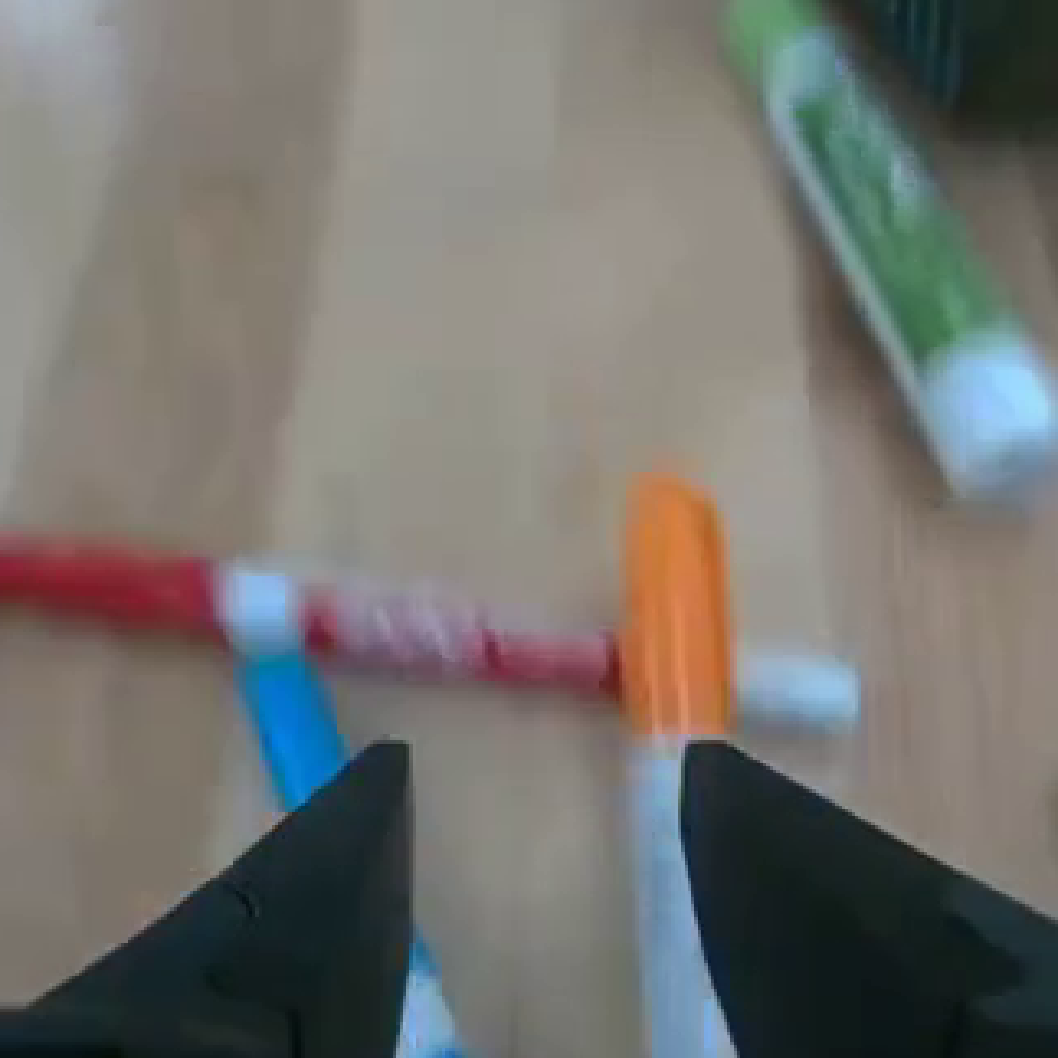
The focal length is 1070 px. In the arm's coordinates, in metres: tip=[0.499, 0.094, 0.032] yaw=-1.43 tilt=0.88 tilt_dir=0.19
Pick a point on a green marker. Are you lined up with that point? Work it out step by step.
Green marker: pixel (961, 358)
Where the gripper would land if lowered vertically: (542, 884)
Gap right in the image ≈ 0.066 m
Gap up in the image ≈ 0.073 m
Image right, in the arm's axes = (cos(yaw), sin(yaw)) = (cos(-1.43), sin(-1.43)) = (0.140, -0.990)
Image up, in the arm's axes = (-sin(yaw), cos(yaw)) = (0.990, 0.140)
Move = gap right × image right + gap up × image up = 0.066 × (0.140, -0.990) + 0.073 × (0.990, 0.140) = (0.082, -0.055) m
Goal = tip + move = (0.499, 0.094) + (0.082, -0.055) = (0.581, 0.039) m
Length of the move = √(0.082² + (-0.055)²) = 0.099 m
Lined up (within 0.02 m)? 0.099 ≥ 0.02, so no
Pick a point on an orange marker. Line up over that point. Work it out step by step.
Orange marker: pixel (679, 637)
Where the gripper would land if lowered vertically: (542, 884)
Gap right in the image ≈ 0.019 m
Gap up in the image ≈ 0.028 m
Image right, in the arm's axes = (cos(yaw), sin(yaw)) = (cos(-1.43), sin(-1.43)) = (0.140, -0.990)
Image up, in the arm's axes = (-sin(yaw), cos(yaw)) = (0.990, 0.140)
Move = gap right × image right + gap up × image up = 0.019 × (0.140, -0.990) + 0.028 × (0.990, 0.140) = (0.030, -0.015) m
Goal = tip + move = (0.499, 0.094) + (0.030, -0.015) = (0.529, 0.079) m
Length of the move = √(0.030² + (-0.015)²) = 0.034 m
Lined up already (within 0.02 m)? 0.034 ≥ 0.02, so no
